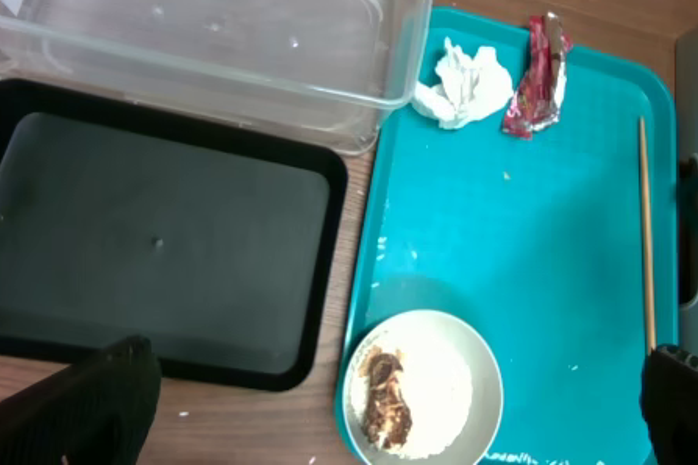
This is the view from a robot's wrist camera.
With the wrist camera held in place, toward which side should the black tray at 125,220 be moved to centre it horizontally in the image? -> right
Against the bowl at 420,326, is the teal tray at 500,244 down or up in the picture? -> up
For the teal tray at 500,244 to end up at the black tray at 125,220, does it shift right or left? -> left
Keeping the bowl at 420,326 where it is, which way must the black tray at 125,220 be moved to reach it, right or left? -> right
